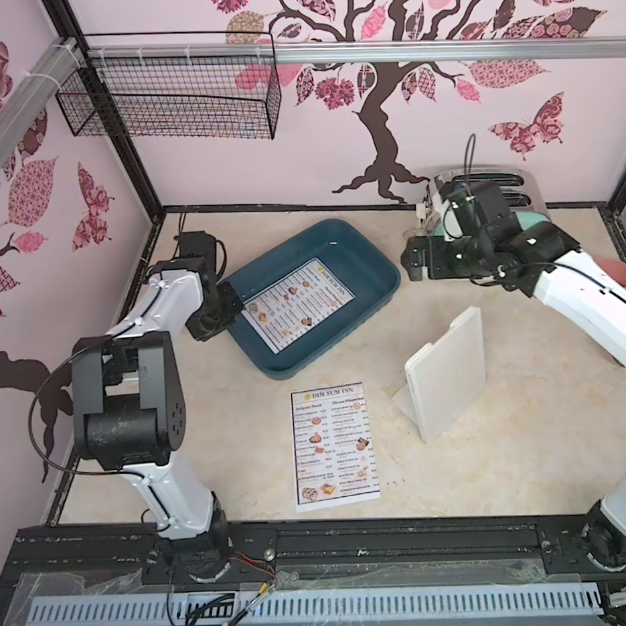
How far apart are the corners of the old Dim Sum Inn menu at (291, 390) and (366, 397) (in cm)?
14.3
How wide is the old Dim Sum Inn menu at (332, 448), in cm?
14.1
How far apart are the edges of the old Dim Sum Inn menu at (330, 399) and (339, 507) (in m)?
0.179
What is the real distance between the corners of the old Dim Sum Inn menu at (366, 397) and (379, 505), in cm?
18.1
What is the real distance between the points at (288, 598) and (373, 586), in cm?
12.7
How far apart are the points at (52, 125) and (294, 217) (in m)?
0.544
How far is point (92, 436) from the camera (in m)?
0.479
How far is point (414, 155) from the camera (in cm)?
118.6
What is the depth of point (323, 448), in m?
0.859
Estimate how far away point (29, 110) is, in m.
0.776
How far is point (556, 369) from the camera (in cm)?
95.1
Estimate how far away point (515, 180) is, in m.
1.046
